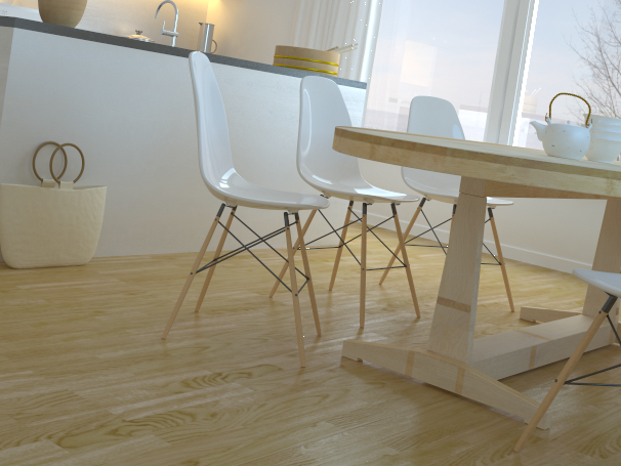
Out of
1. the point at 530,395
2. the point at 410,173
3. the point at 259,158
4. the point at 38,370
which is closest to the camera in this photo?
the point at 38,370

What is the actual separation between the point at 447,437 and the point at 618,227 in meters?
1.68

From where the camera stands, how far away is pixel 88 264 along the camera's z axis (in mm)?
3708

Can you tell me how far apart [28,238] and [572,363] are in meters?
2.06

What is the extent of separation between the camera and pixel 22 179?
349 centimetres

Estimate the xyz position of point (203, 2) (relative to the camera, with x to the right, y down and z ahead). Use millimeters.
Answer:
(-882, -1902, 7314)

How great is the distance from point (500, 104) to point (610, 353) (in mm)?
2607

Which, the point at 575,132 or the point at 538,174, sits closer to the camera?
the point at 538,174

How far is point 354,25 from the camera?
6378 mm

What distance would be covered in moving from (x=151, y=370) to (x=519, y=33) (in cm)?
409

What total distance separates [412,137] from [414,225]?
11.6 ft

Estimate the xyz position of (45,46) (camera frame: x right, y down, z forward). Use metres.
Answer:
(-1.04, -0.73, 3.44)

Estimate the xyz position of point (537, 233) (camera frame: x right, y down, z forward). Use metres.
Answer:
(1.39, -0.01, 5.73)

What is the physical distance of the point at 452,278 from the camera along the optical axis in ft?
9.11

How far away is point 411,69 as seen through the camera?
6327 millimetres

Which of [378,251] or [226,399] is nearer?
[226,399]

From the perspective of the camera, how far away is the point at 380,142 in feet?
7.80

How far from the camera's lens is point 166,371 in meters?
2.53

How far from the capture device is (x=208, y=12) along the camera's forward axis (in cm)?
736

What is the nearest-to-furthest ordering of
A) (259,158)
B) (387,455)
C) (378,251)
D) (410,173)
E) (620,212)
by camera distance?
(387,455), (620,212), (410,173), (259,158), (378,251)

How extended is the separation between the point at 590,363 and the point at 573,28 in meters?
2.86

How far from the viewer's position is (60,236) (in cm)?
352

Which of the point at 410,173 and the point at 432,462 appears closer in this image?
the point at 432,462
